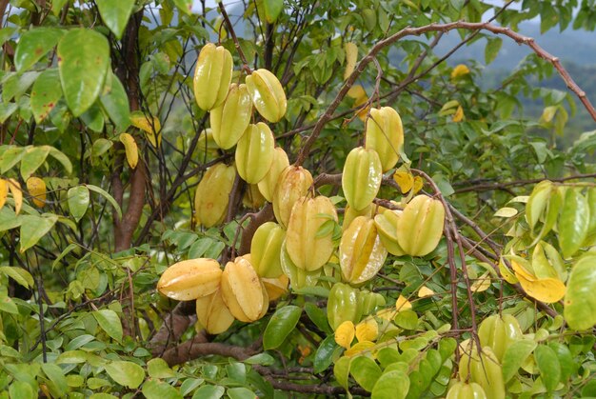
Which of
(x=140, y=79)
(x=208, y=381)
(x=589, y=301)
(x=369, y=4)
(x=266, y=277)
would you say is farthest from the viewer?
(x=369, y=4)

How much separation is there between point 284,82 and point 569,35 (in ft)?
261

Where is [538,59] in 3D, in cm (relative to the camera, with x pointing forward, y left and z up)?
(260, -94, 55)

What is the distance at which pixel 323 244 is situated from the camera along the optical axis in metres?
1.20

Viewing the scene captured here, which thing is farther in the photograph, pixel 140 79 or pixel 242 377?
pixel 140 79

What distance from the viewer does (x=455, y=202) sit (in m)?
1.96

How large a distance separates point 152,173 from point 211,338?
6.46 ft

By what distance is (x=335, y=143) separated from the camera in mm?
2090

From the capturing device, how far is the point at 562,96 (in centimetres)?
253

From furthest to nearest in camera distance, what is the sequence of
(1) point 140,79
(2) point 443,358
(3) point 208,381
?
(1) point 140,79 > (3) point 208,381 > (2) point 443,358

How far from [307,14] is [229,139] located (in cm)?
83

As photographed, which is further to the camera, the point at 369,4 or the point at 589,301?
the point at 369,4

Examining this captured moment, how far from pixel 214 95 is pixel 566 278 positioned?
68 cm

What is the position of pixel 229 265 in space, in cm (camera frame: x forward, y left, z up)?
(129, 13, -13)

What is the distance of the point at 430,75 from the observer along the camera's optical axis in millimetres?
2633

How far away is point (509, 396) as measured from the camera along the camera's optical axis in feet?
3.56

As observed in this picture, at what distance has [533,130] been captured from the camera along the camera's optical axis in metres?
8.96

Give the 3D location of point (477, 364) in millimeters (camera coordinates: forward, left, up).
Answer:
(949, -255, -234)

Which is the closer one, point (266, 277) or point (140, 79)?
point (266, 277)

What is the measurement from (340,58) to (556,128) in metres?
1.43

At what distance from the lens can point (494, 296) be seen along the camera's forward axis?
1.44m

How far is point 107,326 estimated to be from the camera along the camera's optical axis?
1.20 m

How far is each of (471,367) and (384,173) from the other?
0.48 meters
